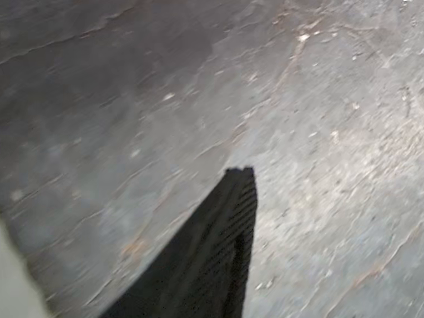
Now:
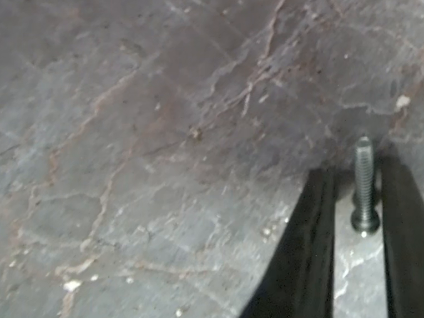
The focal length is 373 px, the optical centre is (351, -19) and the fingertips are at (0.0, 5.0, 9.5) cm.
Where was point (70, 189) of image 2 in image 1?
out of view
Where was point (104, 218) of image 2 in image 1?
out of view
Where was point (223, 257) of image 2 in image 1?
[381, 21]
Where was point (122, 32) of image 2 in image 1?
out of view
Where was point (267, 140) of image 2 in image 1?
out of view
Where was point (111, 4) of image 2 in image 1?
out of view
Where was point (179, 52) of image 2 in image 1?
out of view
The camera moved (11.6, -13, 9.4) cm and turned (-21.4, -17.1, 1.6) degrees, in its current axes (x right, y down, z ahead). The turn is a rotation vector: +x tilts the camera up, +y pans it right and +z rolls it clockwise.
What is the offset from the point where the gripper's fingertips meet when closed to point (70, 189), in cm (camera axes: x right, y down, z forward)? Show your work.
Match in image 1: out of view, so can't triangulate
Depth: about 9.8 cm
Right of the camera: about -7.4 cm
Down from the camera: about 5.1 cm
From the fingertips = (right, down, depth) - fingertips = (-7.4, 5.1, 9.8) - (0.0, 5.0, 9.5) = (-7.4, 0.1, 0.3) cm
If I closed now, would that point be between the fingertips? no
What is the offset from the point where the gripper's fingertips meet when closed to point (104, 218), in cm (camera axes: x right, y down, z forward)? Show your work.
Match in image 1: out of view, so can't triangulate
Depth: about 10.0 cm
Right of the camera: about -6.7 cm
Down from the camera: about 6.0 cm
From the fingertips = (right, down, depth) - fingertips = (-6.7, 6.0, 10.0) - (0.0, 5.0, 9.5) = (-6.7, 1.0, 0.5) cm
If I closed now, would that point be between the fingertips? no
